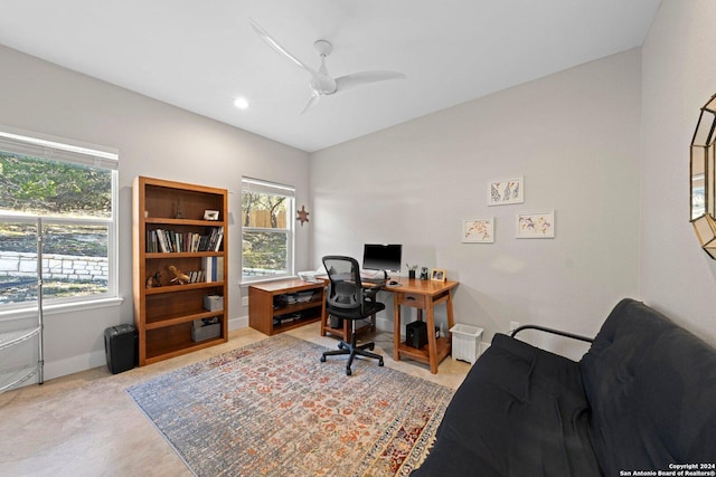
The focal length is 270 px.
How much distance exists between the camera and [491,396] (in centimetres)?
134

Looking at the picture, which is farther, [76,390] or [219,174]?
[219,174]

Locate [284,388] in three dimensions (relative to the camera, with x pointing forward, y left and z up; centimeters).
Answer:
(223, 59, -122)

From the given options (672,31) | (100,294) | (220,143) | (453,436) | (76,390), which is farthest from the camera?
(220,143)

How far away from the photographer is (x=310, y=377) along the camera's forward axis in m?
2.41

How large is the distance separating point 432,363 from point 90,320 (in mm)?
3177

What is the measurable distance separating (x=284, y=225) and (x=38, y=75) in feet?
9.11

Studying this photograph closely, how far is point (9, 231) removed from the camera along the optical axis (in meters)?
2.23

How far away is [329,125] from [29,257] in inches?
124

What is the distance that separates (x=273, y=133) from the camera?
3.81 metres

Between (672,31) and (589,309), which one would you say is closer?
(672,31)

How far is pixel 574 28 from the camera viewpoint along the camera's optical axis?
192 cm

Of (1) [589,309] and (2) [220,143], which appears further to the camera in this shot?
(2) [220,143]

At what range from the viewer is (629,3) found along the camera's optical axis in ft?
5.63

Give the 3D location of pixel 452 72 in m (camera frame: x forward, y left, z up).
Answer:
(2.42, -0.83, 1.47)

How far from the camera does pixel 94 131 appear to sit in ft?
8.35

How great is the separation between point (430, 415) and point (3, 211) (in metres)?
3.64

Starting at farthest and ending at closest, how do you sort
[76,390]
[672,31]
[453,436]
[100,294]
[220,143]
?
[220,143]
[100,294]
[76,390]
[672,31]
[453,436]

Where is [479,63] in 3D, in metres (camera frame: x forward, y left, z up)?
(2.30, -1.02, 1.47)

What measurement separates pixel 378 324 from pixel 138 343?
260 cm

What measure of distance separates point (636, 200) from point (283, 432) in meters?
3.02

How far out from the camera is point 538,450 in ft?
3.39

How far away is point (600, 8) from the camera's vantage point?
1753mm
